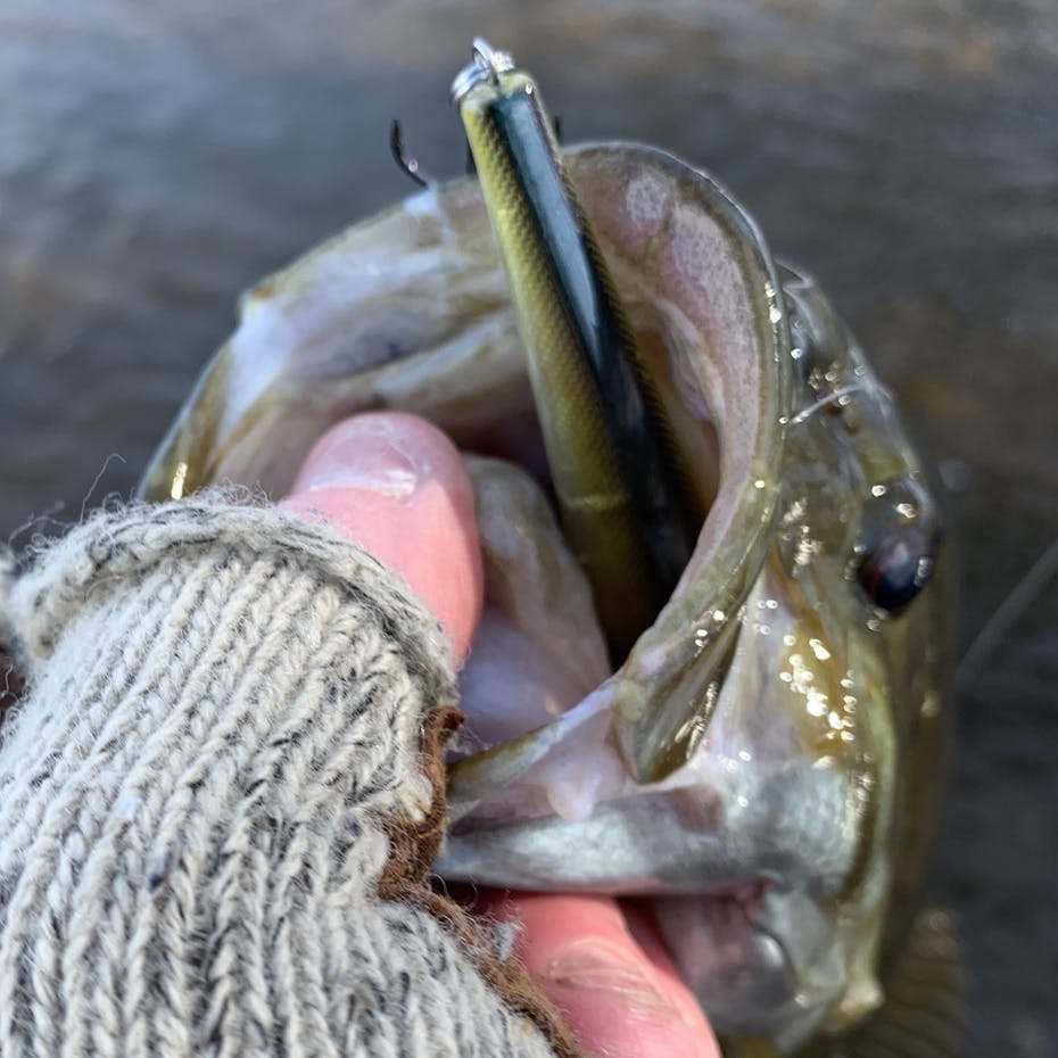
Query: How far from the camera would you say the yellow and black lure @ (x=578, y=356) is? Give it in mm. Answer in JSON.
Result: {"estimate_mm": 193}
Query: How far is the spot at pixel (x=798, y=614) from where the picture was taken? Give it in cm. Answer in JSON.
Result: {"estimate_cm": 20.5}
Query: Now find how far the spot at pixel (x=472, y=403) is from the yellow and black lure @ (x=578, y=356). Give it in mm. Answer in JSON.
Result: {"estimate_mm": 32}
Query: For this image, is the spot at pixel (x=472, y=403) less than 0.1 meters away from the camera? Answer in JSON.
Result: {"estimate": false}
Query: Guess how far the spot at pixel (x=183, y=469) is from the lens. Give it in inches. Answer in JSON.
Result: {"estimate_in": 8.7}
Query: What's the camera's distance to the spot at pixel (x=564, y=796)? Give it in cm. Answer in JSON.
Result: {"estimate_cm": 18.8}
